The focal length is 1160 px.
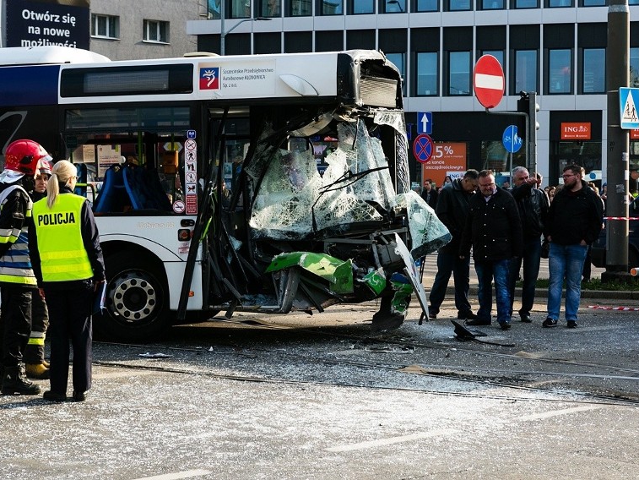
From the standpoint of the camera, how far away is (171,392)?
866 centimetres

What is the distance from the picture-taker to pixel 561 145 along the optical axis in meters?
47.0

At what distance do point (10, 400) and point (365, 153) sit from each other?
4.72m

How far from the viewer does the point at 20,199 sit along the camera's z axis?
8.74 meters

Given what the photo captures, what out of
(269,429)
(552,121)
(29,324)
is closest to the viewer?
(269,429)

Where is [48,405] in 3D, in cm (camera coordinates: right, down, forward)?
(-192, 117, 820)

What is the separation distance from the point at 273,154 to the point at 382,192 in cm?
118

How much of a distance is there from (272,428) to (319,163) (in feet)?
16.1

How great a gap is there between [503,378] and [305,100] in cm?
350

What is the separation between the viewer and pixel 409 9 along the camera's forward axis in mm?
48744

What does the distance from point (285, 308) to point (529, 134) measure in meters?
8.37

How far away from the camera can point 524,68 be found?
4763 centimetres

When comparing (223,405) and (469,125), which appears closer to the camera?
(223,405)

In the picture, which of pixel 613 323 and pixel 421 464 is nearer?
pixel 421 464

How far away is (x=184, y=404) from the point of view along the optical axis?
8.17 m

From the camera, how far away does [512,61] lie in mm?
47606

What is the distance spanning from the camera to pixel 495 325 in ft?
43.8

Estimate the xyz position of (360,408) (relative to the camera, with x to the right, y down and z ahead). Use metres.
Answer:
(0.29, 1.17, 8.02)

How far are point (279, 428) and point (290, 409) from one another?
0.65 meters

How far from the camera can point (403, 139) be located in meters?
12.5

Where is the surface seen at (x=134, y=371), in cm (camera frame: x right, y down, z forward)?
(-155, 110, 974)

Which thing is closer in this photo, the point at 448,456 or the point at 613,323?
the point at 448,456

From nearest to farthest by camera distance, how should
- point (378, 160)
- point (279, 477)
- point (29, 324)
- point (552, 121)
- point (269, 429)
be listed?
1. point (279, 477)
2. point (269, 429)
3. point (29, 324)
4. point (378, 160)
5. point (552, 121)
